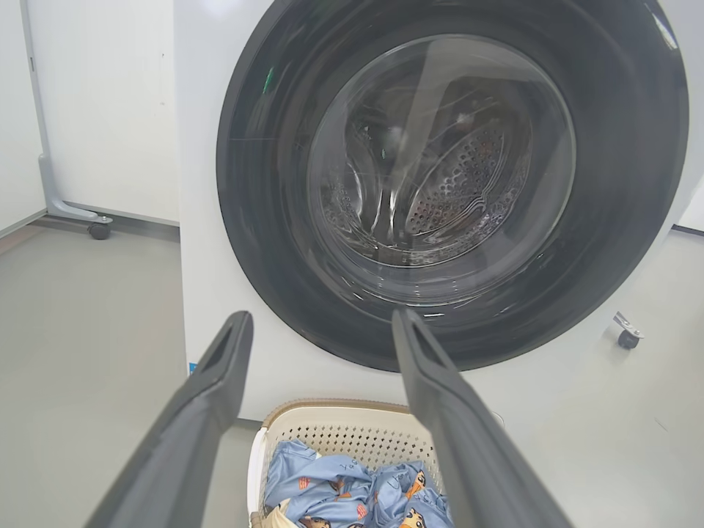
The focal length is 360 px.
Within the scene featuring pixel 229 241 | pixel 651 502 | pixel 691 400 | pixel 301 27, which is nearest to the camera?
pixel 301 27

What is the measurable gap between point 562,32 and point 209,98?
1.000ft

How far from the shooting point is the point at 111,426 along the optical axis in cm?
51.1

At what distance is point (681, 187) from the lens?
0.380 m

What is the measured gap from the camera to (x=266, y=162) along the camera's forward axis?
0.337 metres

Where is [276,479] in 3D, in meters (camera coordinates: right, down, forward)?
(-0.093, 0.269, 0.443)

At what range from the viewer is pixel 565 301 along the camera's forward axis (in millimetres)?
391

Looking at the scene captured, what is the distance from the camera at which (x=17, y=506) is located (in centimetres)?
39.3

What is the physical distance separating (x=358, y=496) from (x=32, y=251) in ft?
3.129

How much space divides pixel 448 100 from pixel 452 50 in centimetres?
4.7

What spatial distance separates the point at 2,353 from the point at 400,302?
69.8 cm

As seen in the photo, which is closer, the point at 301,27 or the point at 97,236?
the point at 301,27

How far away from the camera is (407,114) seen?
0.365 m

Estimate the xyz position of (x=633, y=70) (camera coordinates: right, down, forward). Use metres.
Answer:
(0.227, -0.155, 0.294)

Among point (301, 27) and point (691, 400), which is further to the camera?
point (691, 400)

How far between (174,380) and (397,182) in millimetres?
509

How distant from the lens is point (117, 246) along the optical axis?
0.922 m

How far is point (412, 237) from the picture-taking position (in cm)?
43.4

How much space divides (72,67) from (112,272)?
1.673 feet

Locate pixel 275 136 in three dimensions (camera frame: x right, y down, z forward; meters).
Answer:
(-0.071, -0.120, 0.328)

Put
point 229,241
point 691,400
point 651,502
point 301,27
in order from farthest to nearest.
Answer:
point 691,400 → point 651,502 → point 229,241 → point 301,27

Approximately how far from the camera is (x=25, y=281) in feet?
2.377

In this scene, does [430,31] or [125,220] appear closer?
[430,31]
